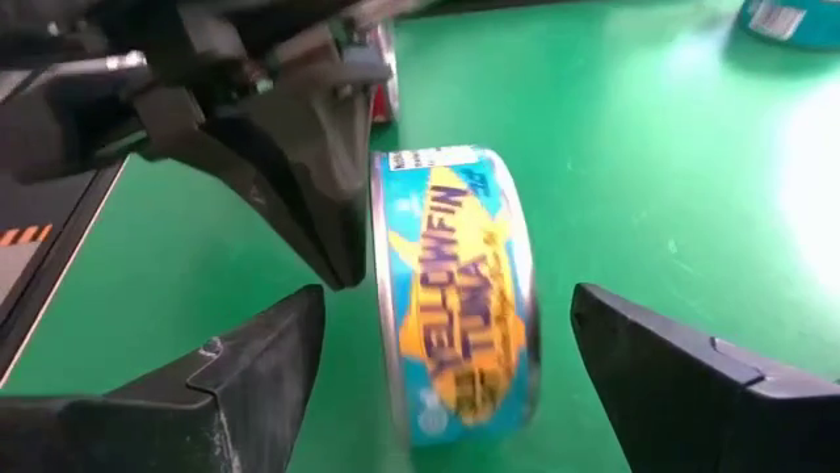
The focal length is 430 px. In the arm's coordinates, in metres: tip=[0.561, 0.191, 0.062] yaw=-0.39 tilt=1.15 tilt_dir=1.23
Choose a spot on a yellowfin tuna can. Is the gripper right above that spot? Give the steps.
Yellowfin tuna can: at (453, 296)
Going straight down, the gripper lands at: (457, 307)
Gap right in the image ≈ 0.000 m
Gap up in the image ≈ -0.004 m
Image right, in the arm's axes = (cos(yaw), sin(yaw)) = (cos(-0.39), sin(-0.39)) = (0.925, -0.380)
Image up, in the arm's axes = (-sin(yaw), cos(yaw)) = (0.380, 0.925)
Move = gap right × image right + gap up × image up = 0.000 × (0.925, -0.380) + (-0.004) × (0.380, 0.925) = (-0.002, -0.004) m
Goal = tip + move = (0.561, 0.191) + (-0.002, -0.004) = (0.559, 0.187) m
Distance to move = √((-0.002)² + (-0.004)²) = 0.004 m
Lined up (within 0.02 m)? 0.004 < 0.02, so yes
